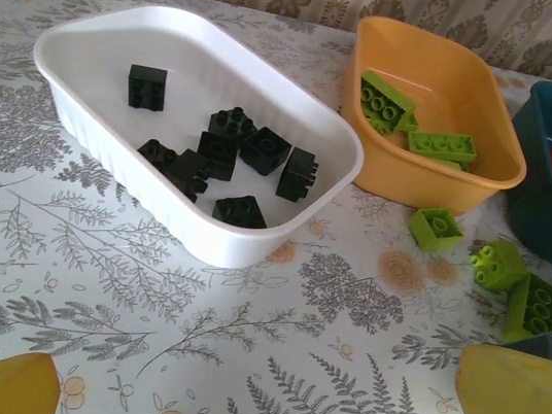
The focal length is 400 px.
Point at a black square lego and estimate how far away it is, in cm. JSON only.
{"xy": [264, 149], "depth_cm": 34.3}
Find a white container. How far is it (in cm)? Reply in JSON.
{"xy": [85, 57], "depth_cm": 33.6}
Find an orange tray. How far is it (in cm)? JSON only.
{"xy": [452, 88], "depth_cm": 48.8}
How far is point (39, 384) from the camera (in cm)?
8.9
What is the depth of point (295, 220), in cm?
24.9
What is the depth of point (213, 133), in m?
0.334
